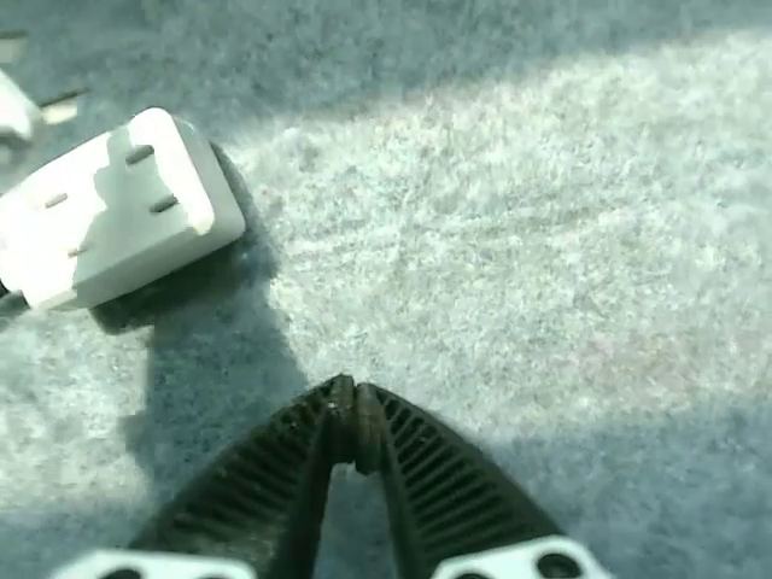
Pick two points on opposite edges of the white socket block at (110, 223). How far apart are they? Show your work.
True size ≈ 3.4 cm
Edges: (73, 149), (142, 286)
Size in pixels = √((142 − 73)² + (286 − 149)²) = 153 px
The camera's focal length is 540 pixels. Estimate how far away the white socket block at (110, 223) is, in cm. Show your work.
Distance = focal length × true size ÷ size in pixels = 540 × 3.4 ÷ 153 = 12.0 cm
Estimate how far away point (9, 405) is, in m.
0.139
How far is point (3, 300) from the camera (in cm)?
13.9
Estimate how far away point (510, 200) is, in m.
0.135
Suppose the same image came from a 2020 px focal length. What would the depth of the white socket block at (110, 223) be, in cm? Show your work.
Distance = focal length × true size ÷ size in pixels = 2020 × 3.4 ÷ 153 = 44.9 cm
